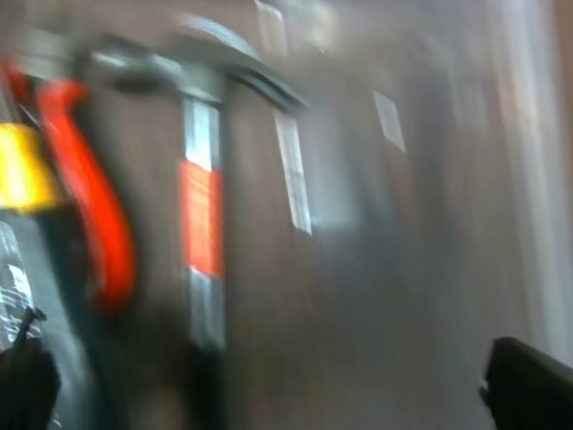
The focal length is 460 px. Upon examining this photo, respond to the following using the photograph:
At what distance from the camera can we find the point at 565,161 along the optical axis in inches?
9.63

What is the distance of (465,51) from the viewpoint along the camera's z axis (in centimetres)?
21.9

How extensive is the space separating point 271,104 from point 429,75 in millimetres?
80

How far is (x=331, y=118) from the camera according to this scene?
0.620ft

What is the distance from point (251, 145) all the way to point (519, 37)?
15.5 centimetres

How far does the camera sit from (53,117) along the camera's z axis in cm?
14.3

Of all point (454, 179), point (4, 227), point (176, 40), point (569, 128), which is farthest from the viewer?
point (569, 128)

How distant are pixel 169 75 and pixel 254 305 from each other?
0.294ft

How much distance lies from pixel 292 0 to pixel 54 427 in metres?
0.174

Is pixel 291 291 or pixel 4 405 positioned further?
pixel 291 291

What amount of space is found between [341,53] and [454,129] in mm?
66

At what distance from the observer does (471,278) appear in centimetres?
21.8

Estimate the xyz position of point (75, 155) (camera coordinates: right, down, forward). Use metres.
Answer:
(-0.067, -0.019, 0.143)

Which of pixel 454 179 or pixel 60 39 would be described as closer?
pixel 60 39

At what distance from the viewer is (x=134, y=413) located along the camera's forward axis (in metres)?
0.155

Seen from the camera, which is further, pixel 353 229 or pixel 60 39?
pixel 353 229

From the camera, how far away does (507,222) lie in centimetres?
22.8

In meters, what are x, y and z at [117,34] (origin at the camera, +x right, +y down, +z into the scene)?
(-0.059, -0.062, 0.155)

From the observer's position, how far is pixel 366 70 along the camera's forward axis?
0.196 metres

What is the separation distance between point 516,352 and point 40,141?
13.9cm

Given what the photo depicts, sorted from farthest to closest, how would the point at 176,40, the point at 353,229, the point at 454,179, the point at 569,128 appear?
the point at 569,128, the point at 454,179, the point at 353,229, the point at 176,40

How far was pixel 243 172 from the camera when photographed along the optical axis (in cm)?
17.3

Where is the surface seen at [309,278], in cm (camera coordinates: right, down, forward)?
(0.9, 2.5, 18.4)
